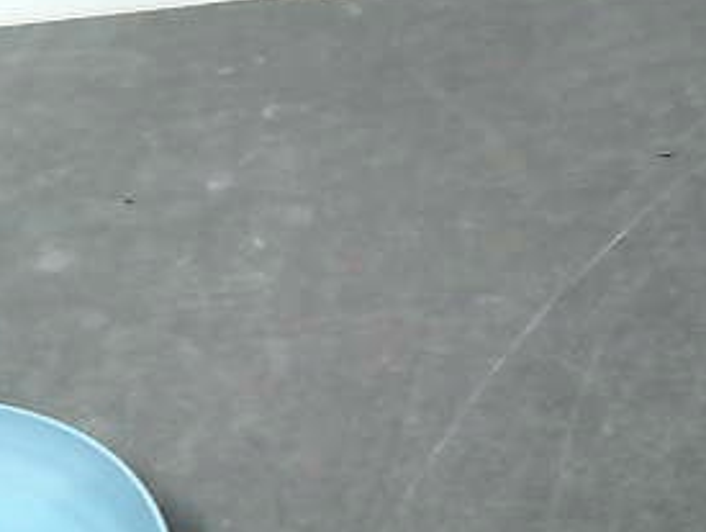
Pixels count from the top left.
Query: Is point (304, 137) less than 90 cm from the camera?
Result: yep
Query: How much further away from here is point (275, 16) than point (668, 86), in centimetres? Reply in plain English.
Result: The range offset of point (275, 16) beyond point (668, 86) is 16.1 cm.
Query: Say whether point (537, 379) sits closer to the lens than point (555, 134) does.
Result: yep
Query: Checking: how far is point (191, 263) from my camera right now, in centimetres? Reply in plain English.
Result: Point (191, 263) lies at roughly 45.1 cm from the camera.
